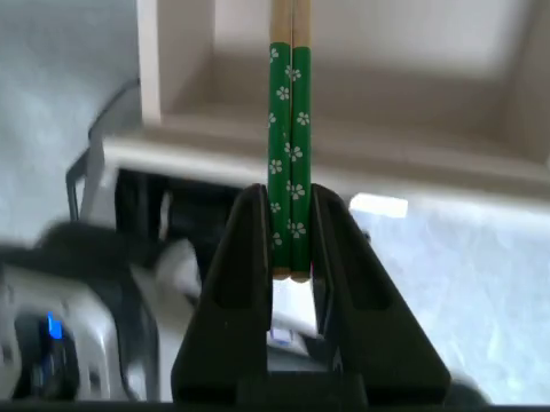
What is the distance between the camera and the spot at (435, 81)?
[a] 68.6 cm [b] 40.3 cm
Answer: b
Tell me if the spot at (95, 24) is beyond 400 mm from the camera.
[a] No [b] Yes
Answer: b
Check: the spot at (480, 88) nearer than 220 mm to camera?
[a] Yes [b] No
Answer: b
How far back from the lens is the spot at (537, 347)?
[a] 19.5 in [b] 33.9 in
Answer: b
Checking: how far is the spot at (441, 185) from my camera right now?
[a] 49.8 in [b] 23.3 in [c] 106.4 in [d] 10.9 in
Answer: d
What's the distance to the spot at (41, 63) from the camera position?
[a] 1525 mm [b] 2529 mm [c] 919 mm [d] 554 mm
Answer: c
